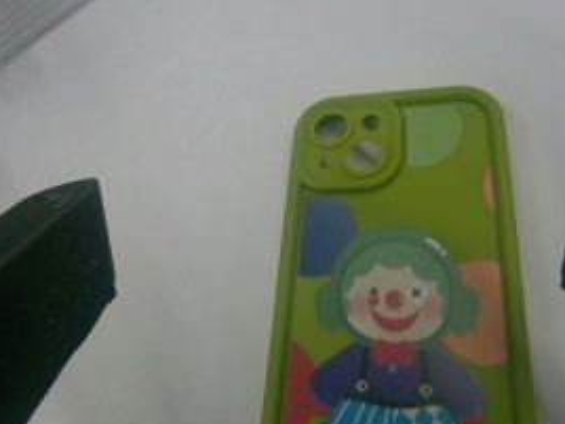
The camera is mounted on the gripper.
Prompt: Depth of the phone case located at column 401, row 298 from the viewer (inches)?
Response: Roughly 5.5 inches

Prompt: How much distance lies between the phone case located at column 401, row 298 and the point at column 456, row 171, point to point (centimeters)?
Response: Roughly 4.7 centimeters

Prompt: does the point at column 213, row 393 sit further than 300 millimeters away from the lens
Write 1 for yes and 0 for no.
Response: 0

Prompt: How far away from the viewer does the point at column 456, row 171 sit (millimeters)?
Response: Roughly 151 millimeters

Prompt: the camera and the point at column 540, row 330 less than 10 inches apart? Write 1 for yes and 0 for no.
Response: 1

